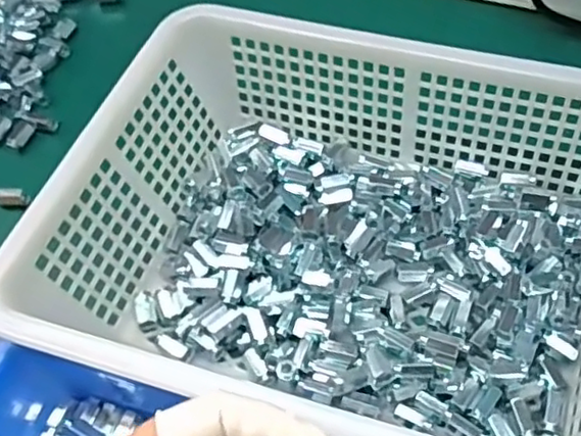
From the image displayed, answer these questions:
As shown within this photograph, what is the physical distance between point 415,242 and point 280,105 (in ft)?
0.435

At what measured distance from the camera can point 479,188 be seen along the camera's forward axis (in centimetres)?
39.8

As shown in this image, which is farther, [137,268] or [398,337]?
[137,268]

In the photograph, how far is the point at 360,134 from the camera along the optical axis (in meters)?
0.429

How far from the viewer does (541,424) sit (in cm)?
31.7

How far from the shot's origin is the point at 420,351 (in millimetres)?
351

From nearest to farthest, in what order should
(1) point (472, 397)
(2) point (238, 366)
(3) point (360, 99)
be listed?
(1) point (472, 397)
(2) point (238, 366)
(3) point (360, 99)

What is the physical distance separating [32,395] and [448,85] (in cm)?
28.2

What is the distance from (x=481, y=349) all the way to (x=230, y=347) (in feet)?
0.469

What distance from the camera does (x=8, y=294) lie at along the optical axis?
1.084 feet

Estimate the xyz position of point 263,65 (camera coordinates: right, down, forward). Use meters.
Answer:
(-0.014, -0.097, 0.428)

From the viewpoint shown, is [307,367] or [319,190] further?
[319,190]

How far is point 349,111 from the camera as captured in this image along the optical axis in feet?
1.383

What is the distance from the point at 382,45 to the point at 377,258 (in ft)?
0.417

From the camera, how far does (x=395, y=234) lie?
0.396 m

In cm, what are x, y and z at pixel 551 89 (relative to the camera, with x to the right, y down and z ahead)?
(14.9, -7.3, 35.5)

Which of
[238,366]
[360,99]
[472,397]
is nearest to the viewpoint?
[472,397]

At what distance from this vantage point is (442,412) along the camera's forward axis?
1.074 feet

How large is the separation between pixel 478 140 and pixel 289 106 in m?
0.127

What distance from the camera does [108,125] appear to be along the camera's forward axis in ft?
1.256

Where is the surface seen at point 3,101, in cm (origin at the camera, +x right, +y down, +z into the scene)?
(-20.8, -8.5, 52.1)

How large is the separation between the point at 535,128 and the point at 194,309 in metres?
0.229

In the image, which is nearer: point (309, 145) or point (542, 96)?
point (542, 96)
